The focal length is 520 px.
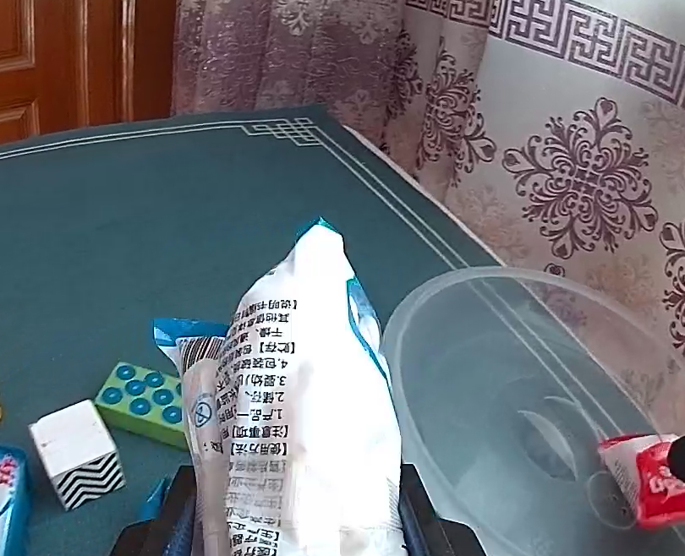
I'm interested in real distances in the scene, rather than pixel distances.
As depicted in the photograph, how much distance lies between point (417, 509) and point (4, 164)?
479 mm

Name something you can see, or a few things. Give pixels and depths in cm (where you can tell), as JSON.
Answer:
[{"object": "green brick", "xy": [141, 404], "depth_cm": 21.9}, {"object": "table", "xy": [2, 221], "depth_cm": 33.6}, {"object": "clear plastic bowl", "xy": [476, 306]}, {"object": "tall white snack bag", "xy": [298, 468], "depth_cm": 8.7}, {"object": "zigzag cube", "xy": [78, 455], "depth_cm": 17.6}]

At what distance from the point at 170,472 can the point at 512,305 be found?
23.8 cm

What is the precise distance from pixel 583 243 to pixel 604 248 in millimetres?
20

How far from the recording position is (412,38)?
0.569 metres

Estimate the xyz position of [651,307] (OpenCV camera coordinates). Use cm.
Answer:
(25.1, 1.6, 37.0)

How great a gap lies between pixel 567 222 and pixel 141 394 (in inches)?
14.50

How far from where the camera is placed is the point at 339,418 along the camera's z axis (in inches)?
3.68

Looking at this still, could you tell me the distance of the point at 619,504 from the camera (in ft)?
0.762

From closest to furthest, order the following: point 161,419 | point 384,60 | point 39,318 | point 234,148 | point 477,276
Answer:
point 161,419, point 39,318, point 477,276, point 234,148, point 384,60

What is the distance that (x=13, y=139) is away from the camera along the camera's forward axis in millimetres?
738

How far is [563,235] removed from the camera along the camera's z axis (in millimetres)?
433

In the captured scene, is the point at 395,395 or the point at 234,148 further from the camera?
the point at 234,148

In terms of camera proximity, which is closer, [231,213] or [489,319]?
[489,319]

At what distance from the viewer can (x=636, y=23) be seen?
32.4 cm

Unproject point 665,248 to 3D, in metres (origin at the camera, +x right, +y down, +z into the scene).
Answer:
(0.256, -0.031, 0.356)

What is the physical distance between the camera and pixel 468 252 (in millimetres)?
406

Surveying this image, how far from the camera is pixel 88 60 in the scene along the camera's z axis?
2.448 feet
